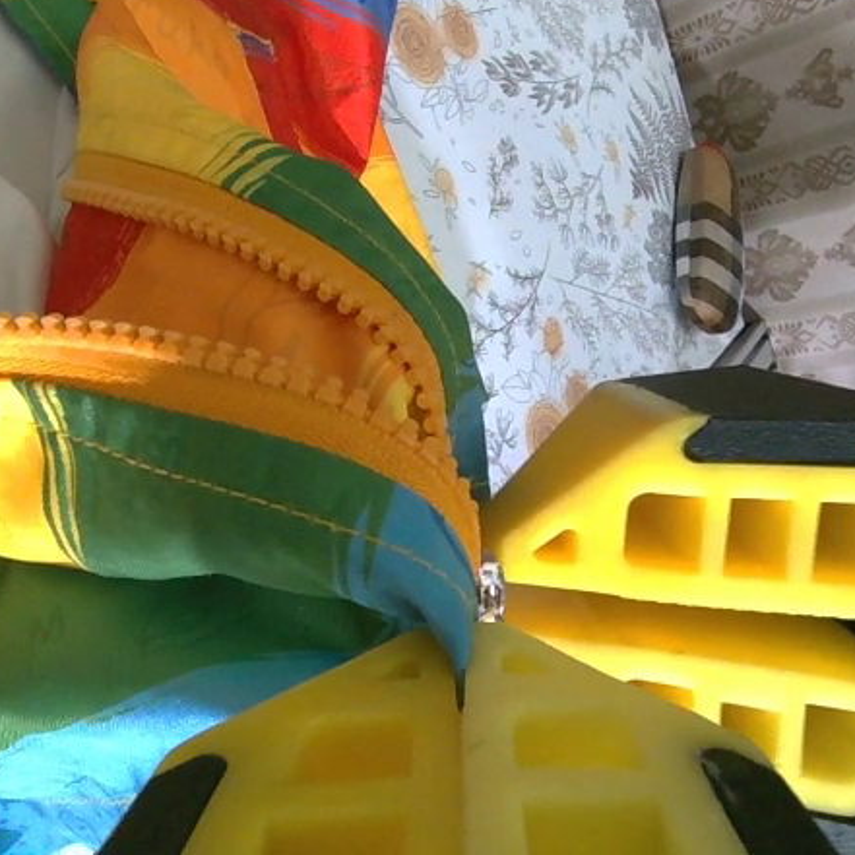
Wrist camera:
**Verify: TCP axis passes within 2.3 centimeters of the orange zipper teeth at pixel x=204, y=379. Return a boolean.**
False

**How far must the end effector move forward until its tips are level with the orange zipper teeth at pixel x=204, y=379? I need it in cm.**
Around 0.8 centimeters

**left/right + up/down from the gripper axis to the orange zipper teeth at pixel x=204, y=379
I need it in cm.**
Left by 3.0 centimeters, then up by 3.6 centimeters

